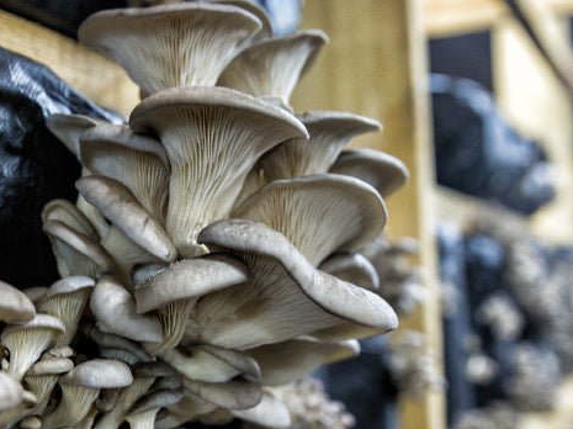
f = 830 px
### Report the depth value at the grey mushroom cap located at [169, 41]. In cm, please. Roughly is fine. Answer in JSON.
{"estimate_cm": 36}

### Straight-line distance, the grey mushroom cap located at [169, 41] to the spot at pixel [24, 226]? In cm, please. Roughly is fine. Answer in JSON.
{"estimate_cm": 10}

### Quick check: how far is the fan-shaped mushroom cap located at [280, 296] from the spot at pixel [28, 187]? In cm, please. Roughly is fine. Answer in JSON.
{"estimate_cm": 12}

### Tell me the distance from the camera to the fan-shaped mushroom cap located at [280, 296]. In cm, please. Roughly is fine. Answer in JSON.
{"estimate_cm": 34}

### Estimate, in the real 3D scene, the distance from the spot at pixel [229, 191] to the spot at pixel [219, 327]. In cm, please. Roughly is fine. Answer in JSON.
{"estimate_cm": 6}

### Given 20 cm, is the spot at pixel [219, 327] nearer the camera than that? Answer in JSON.
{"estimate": false}

### How far is the spot at pixel [229, 191] from me, looking through this camera? In cm, please. Roughly is fine. Answer in JSON.
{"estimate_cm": 36}

